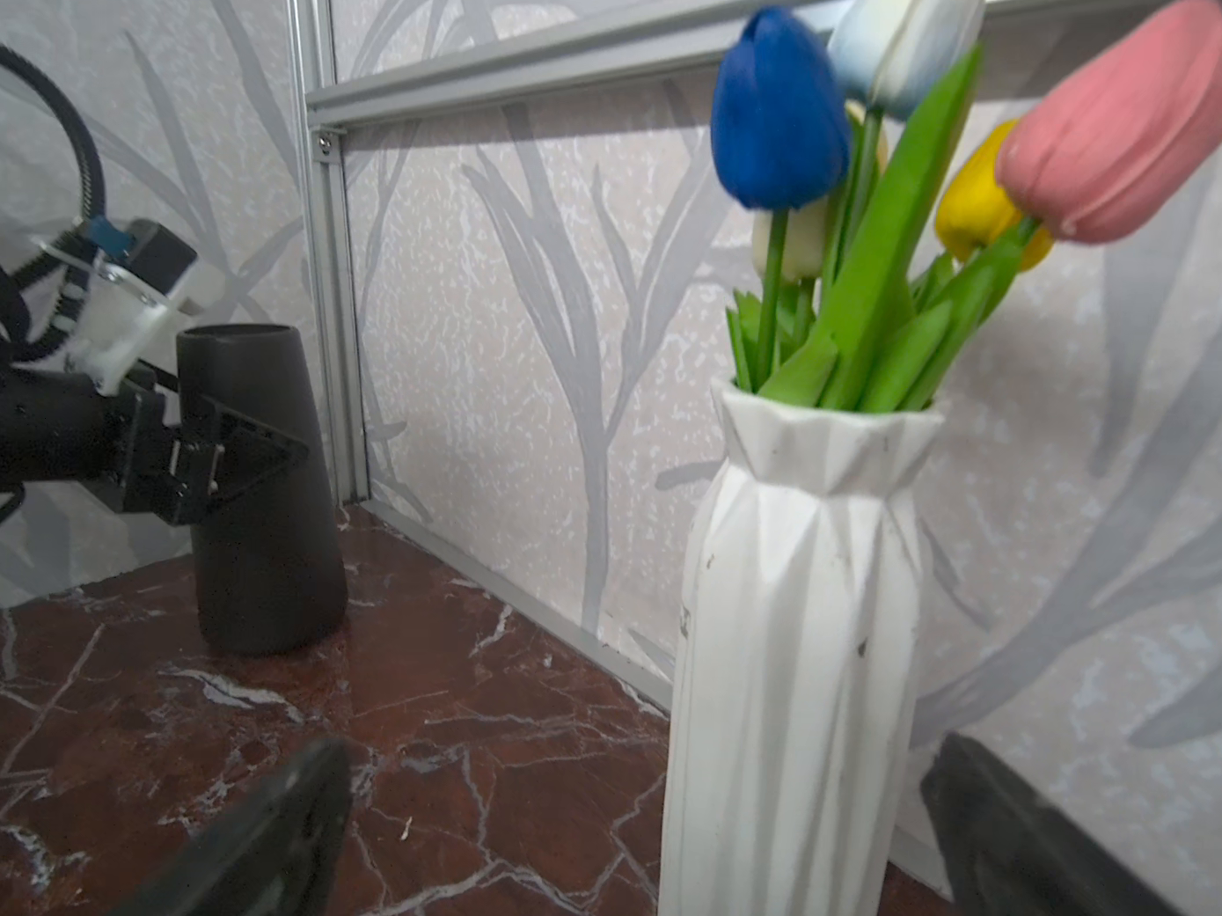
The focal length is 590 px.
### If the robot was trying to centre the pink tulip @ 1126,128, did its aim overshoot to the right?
No

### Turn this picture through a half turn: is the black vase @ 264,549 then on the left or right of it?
Right

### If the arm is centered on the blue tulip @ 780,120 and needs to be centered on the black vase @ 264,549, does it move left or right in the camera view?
Left

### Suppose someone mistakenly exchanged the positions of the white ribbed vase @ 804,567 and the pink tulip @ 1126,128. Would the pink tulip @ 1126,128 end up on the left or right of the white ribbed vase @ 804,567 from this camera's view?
Left

